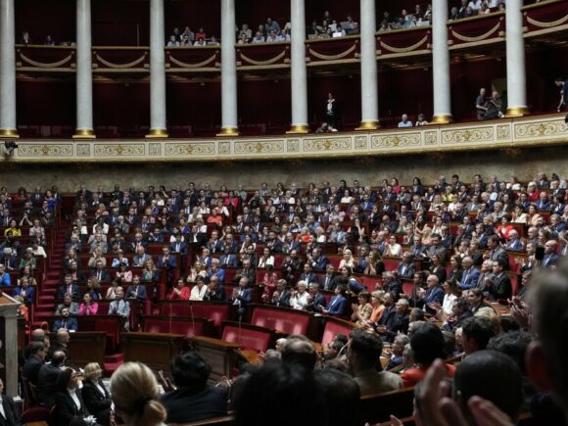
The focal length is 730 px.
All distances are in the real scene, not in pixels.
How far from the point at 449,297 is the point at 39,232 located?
40.2 feet

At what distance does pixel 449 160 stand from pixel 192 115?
11.3 metres

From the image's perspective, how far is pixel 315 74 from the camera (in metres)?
27.4

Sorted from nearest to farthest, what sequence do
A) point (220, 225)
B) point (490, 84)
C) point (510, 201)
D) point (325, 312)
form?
point (325, 312)
point (510, 201)
point (220, 225)
point (490, 84)

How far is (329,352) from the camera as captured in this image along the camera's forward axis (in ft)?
25.4

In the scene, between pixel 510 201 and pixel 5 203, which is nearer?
pixel 510 201

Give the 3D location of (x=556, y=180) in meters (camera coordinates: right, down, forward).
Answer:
(6.43, -0.76, 16.86)

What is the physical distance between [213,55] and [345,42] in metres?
4.82

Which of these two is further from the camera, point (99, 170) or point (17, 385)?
point (99, 170)

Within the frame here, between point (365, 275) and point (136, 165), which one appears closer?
point (365, 275)

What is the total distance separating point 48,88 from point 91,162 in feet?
17.4

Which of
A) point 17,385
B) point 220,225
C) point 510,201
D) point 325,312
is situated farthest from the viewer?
point 220,225

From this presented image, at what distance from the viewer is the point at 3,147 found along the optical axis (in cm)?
2463

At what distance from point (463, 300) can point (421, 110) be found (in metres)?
18.5

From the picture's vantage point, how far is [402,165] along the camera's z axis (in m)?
23.1

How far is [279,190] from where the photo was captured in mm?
22589

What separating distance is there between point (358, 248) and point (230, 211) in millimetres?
6336

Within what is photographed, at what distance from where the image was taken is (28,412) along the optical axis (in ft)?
22.8

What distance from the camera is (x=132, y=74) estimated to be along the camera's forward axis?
27161 millimetres

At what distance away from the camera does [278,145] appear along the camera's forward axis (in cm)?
2447

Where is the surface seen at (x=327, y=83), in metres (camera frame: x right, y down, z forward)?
(1.67, -4.94, 27.75)

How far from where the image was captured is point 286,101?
28422 millimetres

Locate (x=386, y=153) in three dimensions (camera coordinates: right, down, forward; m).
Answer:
(3.22, -1.88, 22.80)
